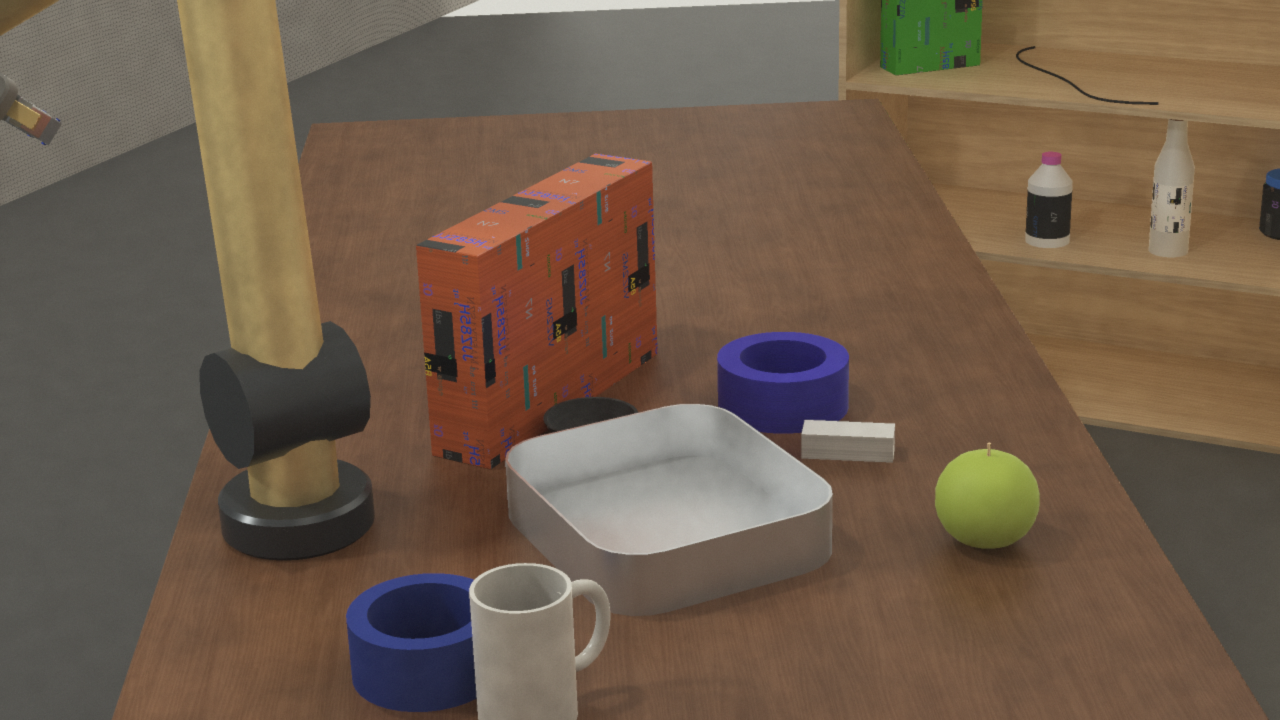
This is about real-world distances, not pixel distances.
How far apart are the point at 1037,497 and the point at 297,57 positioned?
411.8cm

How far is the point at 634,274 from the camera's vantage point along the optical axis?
1844 mm

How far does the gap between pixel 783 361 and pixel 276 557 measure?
1.674 ft

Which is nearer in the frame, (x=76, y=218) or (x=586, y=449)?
(x=586, y=449)

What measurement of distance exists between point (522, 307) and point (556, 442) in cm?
12.5

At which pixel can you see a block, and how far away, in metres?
[848, 441], 1.679 metres

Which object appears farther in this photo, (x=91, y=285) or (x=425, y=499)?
(x=91, y=285)

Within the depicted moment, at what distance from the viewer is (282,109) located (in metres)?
1.474

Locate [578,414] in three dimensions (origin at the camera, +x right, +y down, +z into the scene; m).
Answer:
(-0.054, 0.047, 1.761)

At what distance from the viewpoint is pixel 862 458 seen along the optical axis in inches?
66.23

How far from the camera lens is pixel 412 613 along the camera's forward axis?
142.0 centimetres

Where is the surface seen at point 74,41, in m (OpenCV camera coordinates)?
(-1.275, -0.718, 4.558)

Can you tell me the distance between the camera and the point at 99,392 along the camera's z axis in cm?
344.3

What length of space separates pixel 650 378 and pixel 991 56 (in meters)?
1.623

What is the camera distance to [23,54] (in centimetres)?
441.6

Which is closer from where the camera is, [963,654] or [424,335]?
[963,654]

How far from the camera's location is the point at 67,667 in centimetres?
261.1

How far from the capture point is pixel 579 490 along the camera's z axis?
164.1 cm
